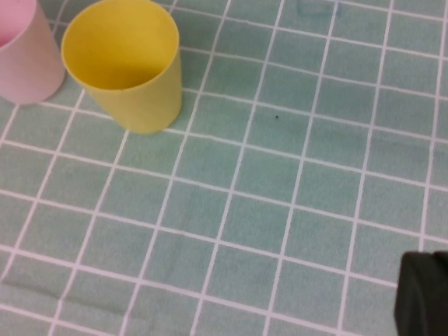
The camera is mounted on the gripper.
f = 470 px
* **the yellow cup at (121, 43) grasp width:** 10 cm
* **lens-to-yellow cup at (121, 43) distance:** 36 cm
